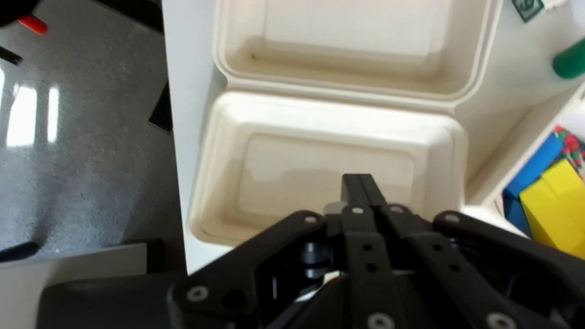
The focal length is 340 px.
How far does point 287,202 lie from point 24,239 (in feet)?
3.917

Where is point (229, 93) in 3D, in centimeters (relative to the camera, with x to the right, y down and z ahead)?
(-5.7, -6.3, 29.1)

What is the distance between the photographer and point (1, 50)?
0.562 meters

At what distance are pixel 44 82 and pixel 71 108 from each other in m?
0.142

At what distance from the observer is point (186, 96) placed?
34.3cm

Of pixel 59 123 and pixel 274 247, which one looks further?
pixel 59 123

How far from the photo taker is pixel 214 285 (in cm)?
8.9

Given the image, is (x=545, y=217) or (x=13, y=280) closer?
(x=545, y=217)

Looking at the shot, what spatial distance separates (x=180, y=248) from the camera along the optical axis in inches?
42.02

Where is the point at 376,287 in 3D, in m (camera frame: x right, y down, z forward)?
(0.019, 0.029, 0.080)

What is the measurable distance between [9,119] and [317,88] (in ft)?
4.330

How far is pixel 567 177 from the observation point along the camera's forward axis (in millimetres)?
299

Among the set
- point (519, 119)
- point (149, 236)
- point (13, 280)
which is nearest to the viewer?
point (519, 119)

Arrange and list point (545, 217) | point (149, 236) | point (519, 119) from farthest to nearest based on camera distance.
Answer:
point (149, 236) → point (519, 119) → point (545, 217)

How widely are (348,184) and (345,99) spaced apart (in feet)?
0.496

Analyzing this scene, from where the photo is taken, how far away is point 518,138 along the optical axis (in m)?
0.298

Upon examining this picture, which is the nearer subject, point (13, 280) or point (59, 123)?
point (13, 280)

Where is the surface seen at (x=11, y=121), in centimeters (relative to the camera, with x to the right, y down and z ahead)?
(-96.9, -15.1, 114.9)

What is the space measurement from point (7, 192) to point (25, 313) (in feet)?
2.508

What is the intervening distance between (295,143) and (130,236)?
0.961 m

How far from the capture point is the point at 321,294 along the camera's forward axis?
9.0 centimetres

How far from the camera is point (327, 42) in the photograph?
0.338 metres

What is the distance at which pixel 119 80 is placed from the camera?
1151 mm
